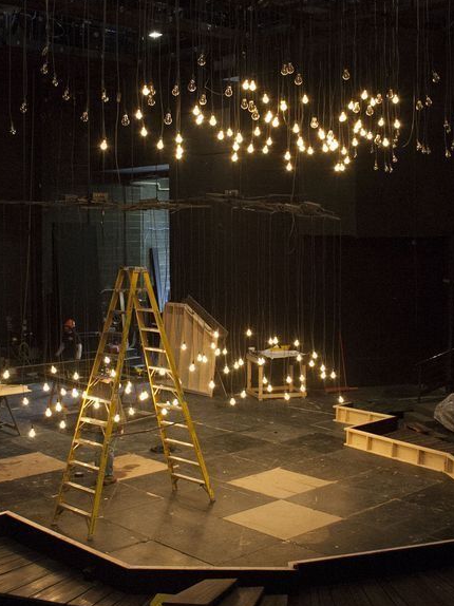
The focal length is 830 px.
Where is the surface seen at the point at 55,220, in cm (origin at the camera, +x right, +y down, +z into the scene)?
(-404, -195, 1958)

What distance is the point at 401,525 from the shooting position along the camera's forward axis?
8.71 meters

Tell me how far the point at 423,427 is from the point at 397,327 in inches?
156

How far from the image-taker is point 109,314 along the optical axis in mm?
8862

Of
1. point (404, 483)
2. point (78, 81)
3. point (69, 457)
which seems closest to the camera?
point (69, 457)

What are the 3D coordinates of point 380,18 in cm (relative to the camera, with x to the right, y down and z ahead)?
(277, -513, 1491)

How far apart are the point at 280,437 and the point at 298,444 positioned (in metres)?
0.46

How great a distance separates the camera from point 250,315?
53.1 feet

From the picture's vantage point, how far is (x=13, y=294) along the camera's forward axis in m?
18.6

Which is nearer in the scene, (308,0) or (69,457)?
(69,457)

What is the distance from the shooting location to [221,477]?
10.3m

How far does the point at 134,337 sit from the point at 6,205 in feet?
13.6

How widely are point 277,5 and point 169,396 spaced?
6.98 meters

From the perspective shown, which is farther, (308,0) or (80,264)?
(80,264)

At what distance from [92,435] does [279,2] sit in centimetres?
744

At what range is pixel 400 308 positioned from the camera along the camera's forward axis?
16.8 m

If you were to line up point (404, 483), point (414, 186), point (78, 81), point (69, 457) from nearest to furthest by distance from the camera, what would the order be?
point (69, 457) → point (404, 483) → point (414, 186) → point (78, 81)

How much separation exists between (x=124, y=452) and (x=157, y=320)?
3.22 metres

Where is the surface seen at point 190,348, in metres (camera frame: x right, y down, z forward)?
(-0.69, 0.87, 15.82)

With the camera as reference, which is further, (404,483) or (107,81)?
(107,81)

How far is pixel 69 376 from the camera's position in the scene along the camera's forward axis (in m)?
16.3

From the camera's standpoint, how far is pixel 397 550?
793 centimetres

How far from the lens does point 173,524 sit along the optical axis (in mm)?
8710
